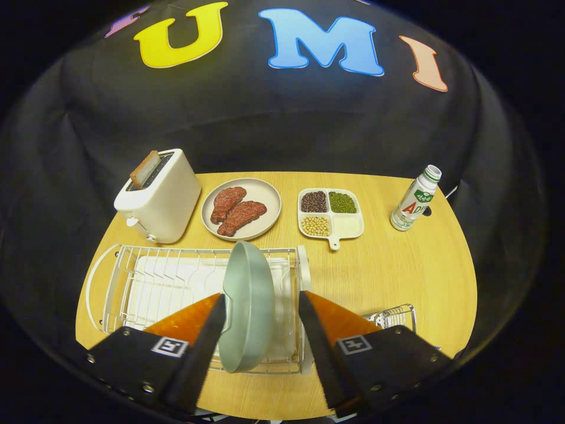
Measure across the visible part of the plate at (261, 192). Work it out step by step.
Actual size ≈ 20.2 cm
Opposite edges: (201, 219), (281, 199)
Size in the image = √((281 − 201)² + (219 − 199)²) = 82 px
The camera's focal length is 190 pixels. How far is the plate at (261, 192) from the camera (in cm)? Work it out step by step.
Depth = focal length × actual size ÷ size in the image = 190 × 20.2 ÷ 82 = 46.8 cm
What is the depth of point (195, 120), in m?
0.492
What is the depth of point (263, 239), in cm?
42.1
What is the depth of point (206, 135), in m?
0.542
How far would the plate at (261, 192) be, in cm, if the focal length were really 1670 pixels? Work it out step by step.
Depth = focal length × actual size ÷ size in the image = 1670 × 20.2 ÷ 82 = 411.4 cm
